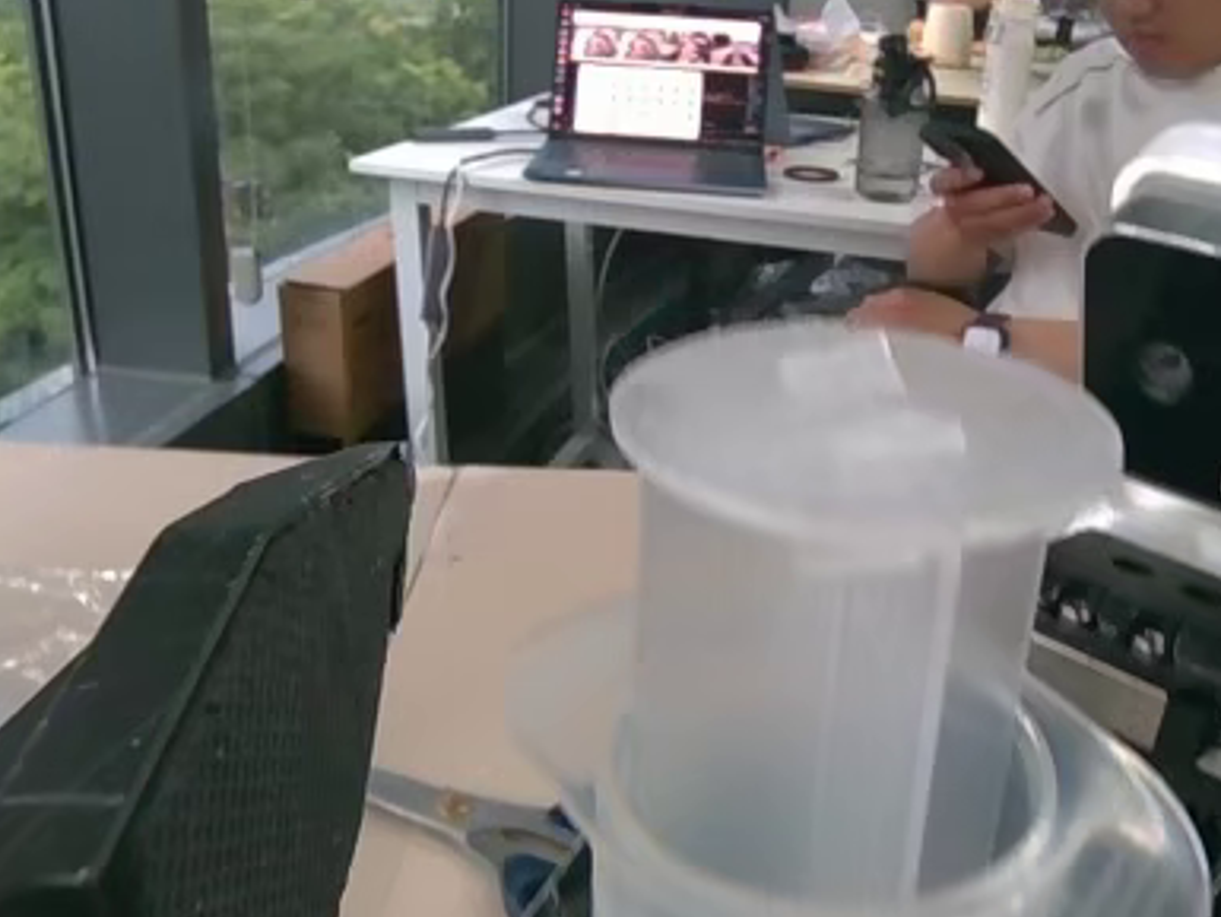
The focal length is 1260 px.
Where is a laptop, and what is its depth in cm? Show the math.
Location: (661, 90)
Edges: (554, 92), (766, 104)
Span in pixels = √((766 - 554)² + (104 - 92)²) = 212 px
Physical span ≈ 25.6 cm
Distance = focal length · physical span / span in pixels = 1260 · 25.6 / 212 = 152.2 cm
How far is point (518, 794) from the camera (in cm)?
41.4
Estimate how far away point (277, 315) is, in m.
1.504
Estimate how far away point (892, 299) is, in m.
1.050
